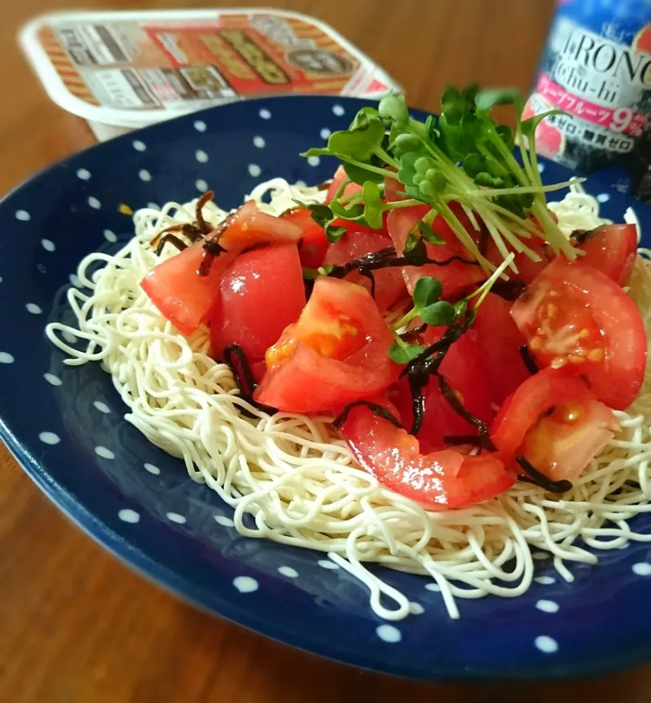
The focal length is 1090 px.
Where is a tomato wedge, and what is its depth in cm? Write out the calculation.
Location: (420, 468)
Edges: (343, 435), (498, 494)
Apparent size = √((498 - 343)² + (494 - 435)²) = 166 px
Actual size ≈ 4.0 cm
Distance = focal length × actual size / apparent size = 1090 × 4.0 / 166 = 26.3 cm
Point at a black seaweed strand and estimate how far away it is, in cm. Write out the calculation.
Location: (371, 408)
Edges: (338, 414), (401, 422)
Apparent size = √((401 - 338)² + (422 - 414)²) = 64 px
Actual size ≈ 1.6 cm
Distance = focal length × actual size / apparent size = 1090 × 1.6 / 64 = 27.2 cm
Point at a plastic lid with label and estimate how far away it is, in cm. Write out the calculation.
Location: (188, 61)
Edges: (31, 61), (383, 70)
Apparent size = √((383 - 31)² + (70 - 61)²) = 352 px
Actual size ≈ 15.3 cm
Distance = focal length × actual size / apparent size = 1090 × 15.3 / 352 = 47.4 cm
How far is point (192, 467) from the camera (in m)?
0.27
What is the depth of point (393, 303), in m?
0.30
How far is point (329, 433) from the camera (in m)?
0.29
